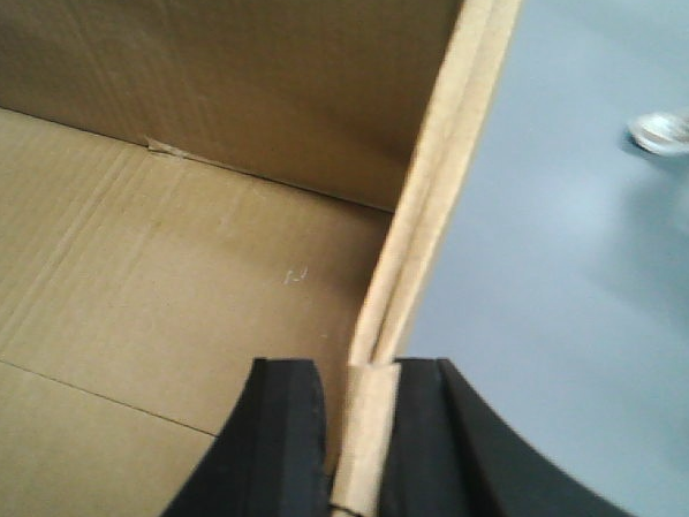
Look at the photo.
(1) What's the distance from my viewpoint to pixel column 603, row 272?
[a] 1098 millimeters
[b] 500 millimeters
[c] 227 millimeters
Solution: a
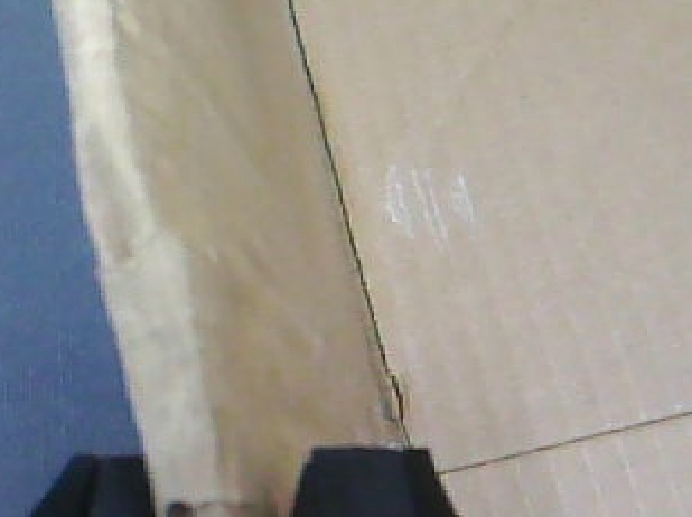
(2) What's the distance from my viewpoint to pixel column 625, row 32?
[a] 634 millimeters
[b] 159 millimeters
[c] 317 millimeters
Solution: c
